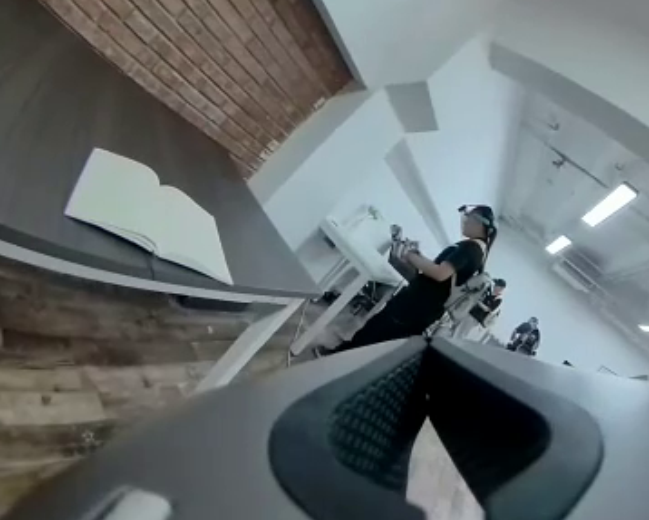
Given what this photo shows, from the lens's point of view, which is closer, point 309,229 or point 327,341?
point 309,229

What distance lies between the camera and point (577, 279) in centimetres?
385.3

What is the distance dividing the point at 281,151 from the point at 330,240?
74.7cm

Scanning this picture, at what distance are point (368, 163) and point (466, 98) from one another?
26.46 inches

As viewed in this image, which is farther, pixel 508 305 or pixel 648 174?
pixel 508 305

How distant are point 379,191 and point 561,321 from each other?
191.98 inches

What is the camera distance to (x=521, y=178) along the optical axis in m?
3.268

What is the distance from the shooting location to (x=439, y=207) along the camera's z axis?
253.8 cm

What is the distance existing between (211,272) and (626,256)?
4.954 meters

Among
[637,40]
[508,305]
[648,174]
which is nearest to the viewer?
[637,40]

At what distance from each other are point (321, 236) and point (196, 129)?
1203 millimetres

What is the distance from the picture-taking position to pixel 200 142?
3.056 feet

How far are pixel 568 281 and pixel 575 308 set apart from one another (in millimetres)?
586

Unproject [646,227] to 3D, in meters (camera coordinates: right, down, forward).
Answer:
(3.650, -0.195, 1.722)

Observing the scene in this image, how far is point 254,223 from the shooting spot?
81.5 cm

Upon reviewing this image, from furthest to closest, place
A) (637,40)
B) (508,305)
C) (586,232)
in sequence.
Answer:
(508,305) → (586,232) → (637,40)

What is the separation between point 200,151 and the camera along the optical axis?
2.868 feet

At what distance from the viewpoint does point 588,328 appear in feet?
12.205

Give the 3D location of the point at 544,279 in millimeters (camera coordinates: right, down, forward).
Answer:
(4238, 585, 4262)

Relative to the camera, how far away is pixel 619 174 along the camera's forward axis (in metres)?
1.592

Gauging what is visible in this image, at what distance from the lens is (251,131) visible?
1.132 metres

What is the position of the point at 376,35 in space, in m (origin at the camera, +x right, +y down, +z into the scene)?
(0.143, -0.902, 0.875)
